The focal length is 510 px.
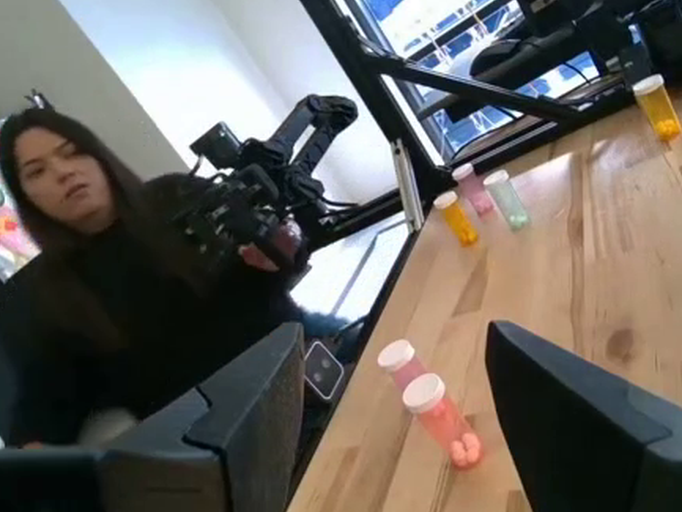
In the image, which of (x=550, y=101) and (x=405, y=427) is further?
(x=550, y=101)

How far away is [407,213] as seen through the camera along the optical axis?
75.3 cm

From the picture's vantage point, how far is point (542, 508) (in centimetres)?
8.2

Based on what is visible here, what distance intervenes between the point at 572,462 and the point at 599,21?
692 millimetres

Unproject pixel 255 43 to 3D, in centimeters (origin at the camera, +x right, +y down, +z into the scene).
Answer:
(-59.1, -148.2, 356.5)

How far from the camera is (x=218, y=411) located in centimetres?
6.8

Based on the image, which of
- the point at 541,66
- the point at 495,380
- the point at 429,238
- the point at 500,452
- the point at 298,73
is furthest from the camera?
the point at 298,73

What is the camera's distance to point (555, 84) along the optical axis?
102.6 cm

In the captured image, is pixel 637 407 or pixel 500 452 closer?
pixel 637 407

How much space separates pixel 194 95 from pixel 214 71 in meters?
0.29

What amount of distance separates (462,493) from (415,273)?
1.096 feet

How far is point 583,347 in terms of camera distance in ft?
1.13

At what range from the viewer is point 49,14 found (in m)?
2.80

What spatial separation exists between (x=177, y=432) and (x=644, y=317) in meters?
0.35

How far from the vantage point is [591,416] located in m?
0.07

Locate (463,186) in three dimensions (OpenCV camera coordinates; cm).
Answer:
(15.6, -8.8, 64.4)

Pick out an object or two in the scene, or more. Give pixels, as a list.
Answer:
- person (95,287)

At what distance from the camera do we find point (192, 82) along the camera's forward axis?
3280 mm
